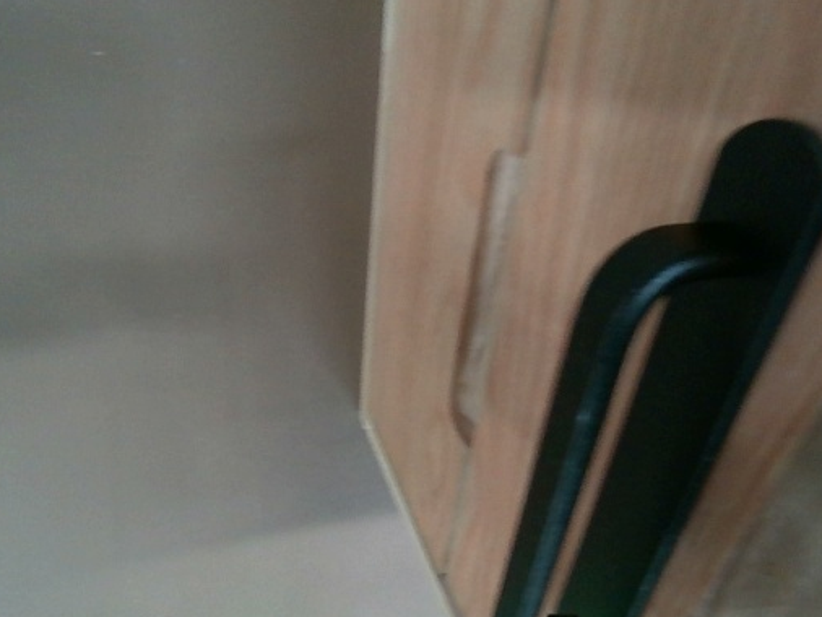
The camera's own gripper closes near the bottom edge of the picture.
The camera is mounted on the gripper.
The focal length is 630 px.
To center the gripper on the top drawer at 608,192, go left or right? right
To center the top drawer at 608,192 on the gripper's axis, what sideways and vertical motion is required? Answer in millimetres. right 69, up 105
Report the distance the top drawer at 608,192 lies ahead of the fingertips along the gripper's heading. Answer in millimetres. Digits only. 27
